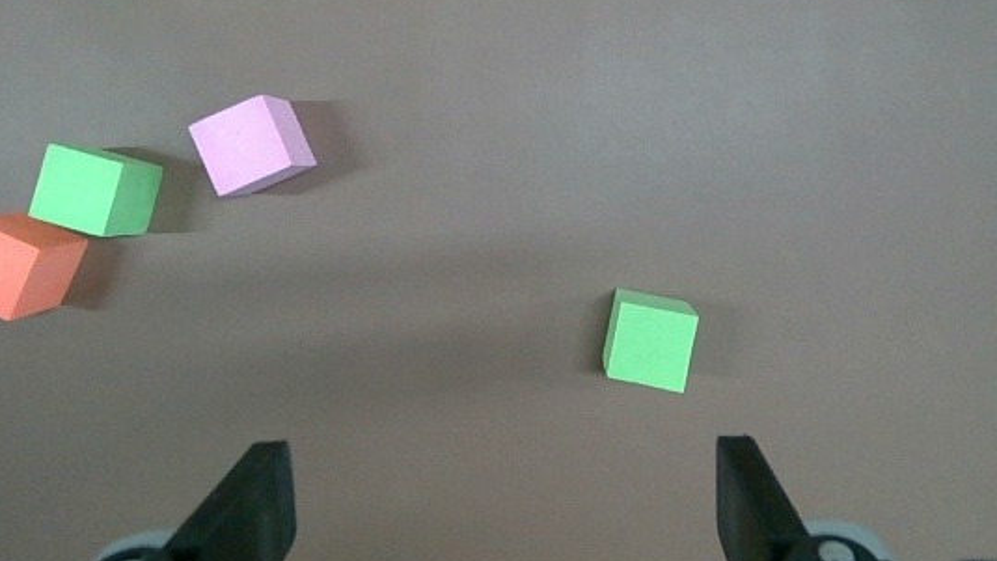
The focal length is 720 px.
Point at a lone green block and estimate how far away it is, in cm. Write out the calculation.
Location: (651, 340)
Opposite edges: (640, 385), (658, 298)
Size in the image = sqrt((658 - 640)^2 + (385 - 298)^2) = 89 px
True size ≈ 6.8 cm
Depth = focal length * true size / size in the image = 720 * 6.8 / 89 = 55.0 cm
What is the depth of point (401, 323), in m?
0.608
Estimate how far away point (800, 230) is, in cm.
60.2
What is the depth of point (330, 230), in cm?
60.7
